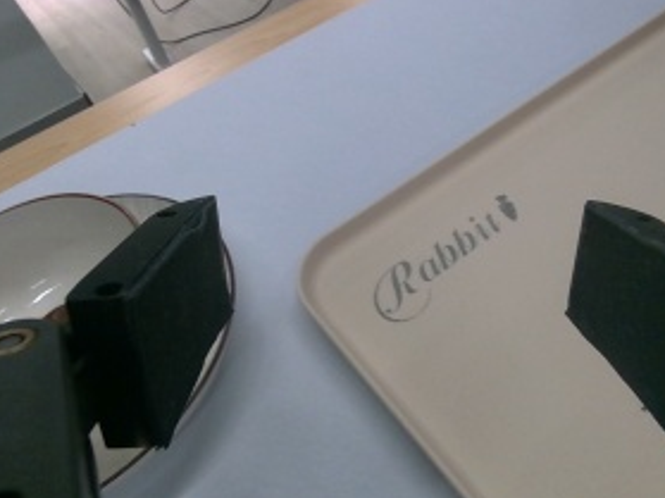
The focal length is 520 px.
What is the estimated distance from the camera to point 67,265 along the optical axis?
267 millimetres

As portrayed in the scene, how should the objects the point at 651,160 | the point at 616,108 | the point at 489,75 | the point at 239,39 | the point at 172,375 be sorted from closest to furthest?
the point at 172,375 < the point at 651,160 < the point at 616,108 < the point at 489,75 < the point at 239,39

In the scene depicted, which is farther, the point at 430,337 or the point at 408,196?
the point at 408,196

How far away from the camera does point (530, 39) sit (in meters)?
0.390

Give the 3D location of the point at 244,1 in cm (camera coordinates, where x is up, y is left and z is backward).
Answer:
(106.9, 37.7, -224.2)

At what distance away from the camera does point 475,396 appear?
22.3 cm

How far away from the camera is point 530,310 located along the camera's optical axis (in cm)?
24.4

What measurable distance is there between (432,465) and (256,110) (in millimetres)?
293

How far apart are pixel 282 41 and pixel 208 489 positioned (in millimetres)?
418

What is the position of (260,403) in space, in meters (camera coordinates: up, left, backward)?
(-0.073, 0.033, -0.247)

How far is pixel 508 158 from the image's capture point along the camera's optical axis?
1.016 ft

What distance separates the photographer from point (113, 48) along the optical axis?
6.994 ft

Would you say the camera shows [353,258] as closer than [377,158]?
Yes

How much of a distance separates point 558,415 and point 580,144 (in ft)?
0.567

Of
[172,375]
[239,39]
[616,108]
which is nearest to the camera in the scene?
[172,375]

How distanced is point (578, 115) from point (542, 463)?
0.222 meters

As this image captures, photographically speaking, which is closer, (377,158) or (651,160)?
(651,160)

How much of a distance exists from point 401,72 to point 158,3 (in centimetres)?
238.2

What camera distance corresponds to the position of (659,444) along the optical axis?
19.5 cm

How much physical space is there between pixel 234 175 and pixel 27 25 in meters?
1.612

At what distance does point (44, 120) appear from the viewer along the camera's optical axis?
1.756 m

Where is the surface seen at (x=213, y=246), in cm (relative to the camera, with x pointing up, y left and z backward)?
(0.0, 2.3, -10.4)

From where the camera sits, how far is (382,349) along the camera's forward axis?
0.248 meters
